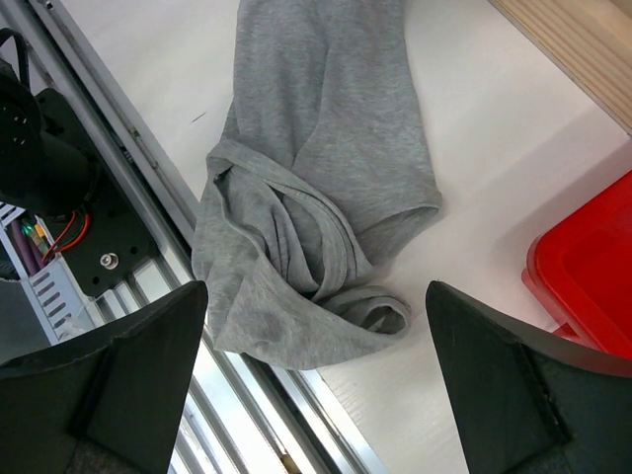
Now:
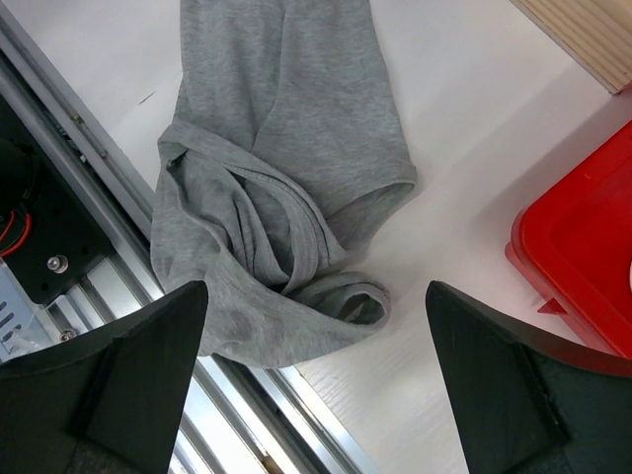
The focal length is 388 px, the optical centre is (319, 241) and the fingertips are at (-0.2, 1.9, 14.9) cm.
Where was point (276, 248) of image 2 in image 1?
[308, 259]
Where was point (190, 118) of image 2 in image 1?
[236, 138]
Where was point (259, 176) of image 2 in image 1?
[297, 193]
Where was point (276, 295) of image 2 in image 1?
[306, 301]
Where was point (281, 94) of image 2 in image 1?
[322, 120]
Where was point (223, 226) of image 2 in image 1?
[262, 236]
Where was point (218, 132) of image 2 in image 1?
[262, 151]
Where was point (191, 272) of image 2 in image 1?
[229, 275]
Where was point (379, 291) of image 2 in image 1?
[401, 305]
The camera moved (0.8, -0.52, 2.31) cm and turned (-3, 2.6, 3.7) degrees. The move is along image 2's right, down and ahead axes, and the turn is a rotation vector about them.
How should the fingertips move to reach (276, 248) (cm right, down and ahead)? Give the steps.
Same point in image 1: (308, 259)
Lens distortion: small
With the camera's turn undone = (308, 259) rotated by (3, -2.6, -3.7) degrees = (291, 240)
Shift in x = 291 - 276 = 15 px
Pixels from centre = 291 - 319 = -28 px
Depth = (focal length * move right - pixels from centre * move ahead) / shift = (388 * 0.8 - (-28) * 2.31) / 15 = (310.4 - (-64.68)) / 15 = 375.08 / 15 = 25.0 cm
Right of the camera = (x - centre x) * depth / focal length = (276 - 319) * 25.0 / 388 = -2.8 cm
Down from the camera = (y - centre y) * depth / focal length = (248 - 241) * 25.0 / 388 = 0.5 cm
Offset = (right, down, depth) - fingertips = (-2.8, 0.5, 25.0) - (-0.2, 1.9, 14.9) = (-2.6, -1.4, 10.1) cm
Between the fingers? no
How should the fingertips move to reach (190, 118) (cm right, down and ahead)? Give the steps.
Same point in image 1: (236, 138)
Lens distortion: small
With the camera's turn undone = (236, 138) rotated by (3, -2.6, -3.7) degrees = (209, 121)
Shift in x = 209 - 190 = 19 px
Pixels from centre = 209 - 319 = -110 px
Depth = (focal length * move right - pixels from centre * move ahead) / shift = (388 * 0.8 - (-110) * 2.31) / 19 = (310.4 - (-254.1)) / 19 = 564.5 / 19 = 29.7 cm
Right of the camera = (x - centre x) * depth / focal length = (190 - 319) * 29.7 / 388 = -9.9 cm
Down from the camera = (y - centre y) * depth / focal length = (118 - 241) * 29.7 / 388 = -9.4 cm
Offset = (right, down, depth) - fingertips = (-9.9, -9.4, 29.7) - (-0.2, 1.9, 14.9) = (-9.7, -11.3, 14.8) cm
Between the fingers? no
